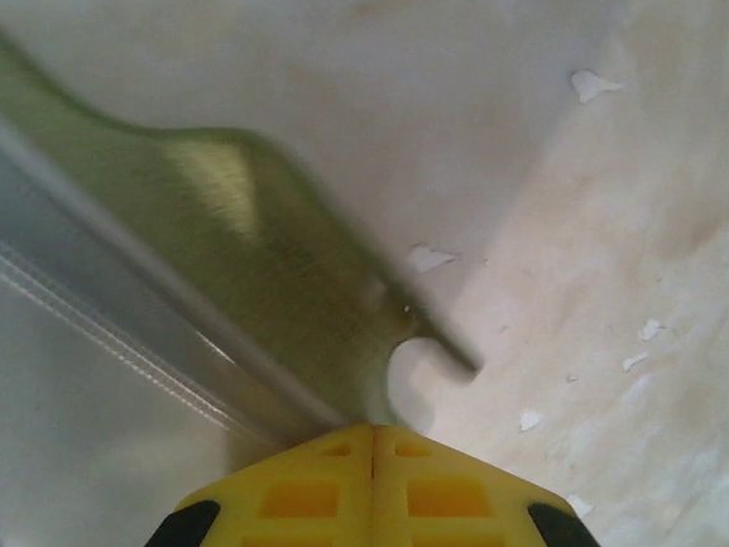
Say which is nearer to the lens: the spot at pixel (576, 326) or the spot at pixel (677, 465). spot at pixel (576, 326)
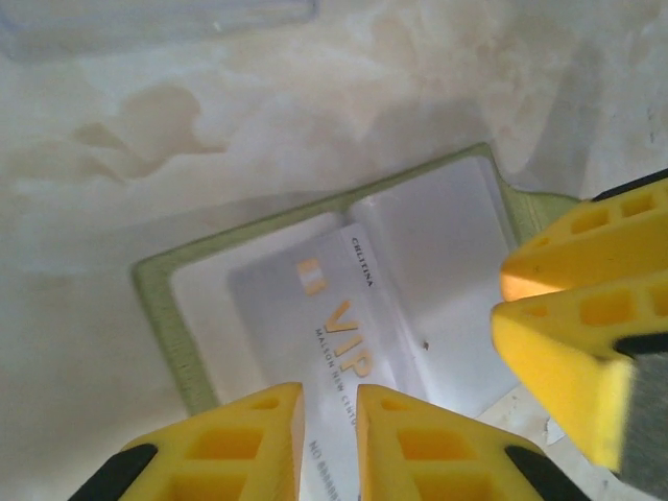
Say which is nearer to the lens: the spot at pixel (54, 213) or the spot at pixel (217, 449). spot at pixel (217, 449)
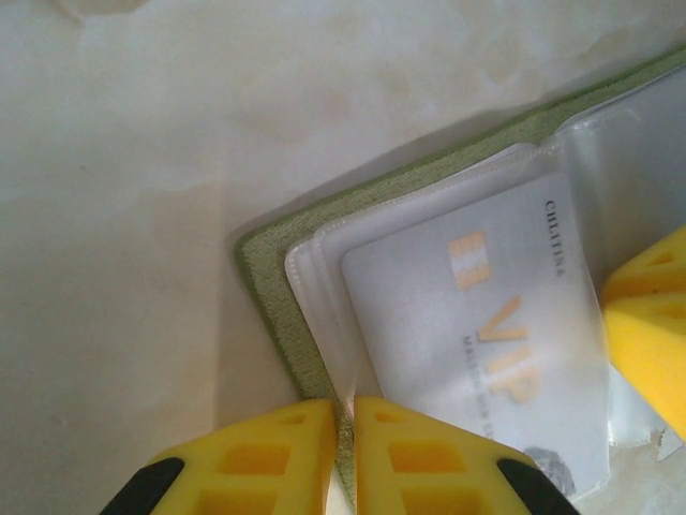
Say which is nearer to the lens: the spot at pixel (318, 346) or the spot at pixel (55, 159). spot at pixel (55, 159)
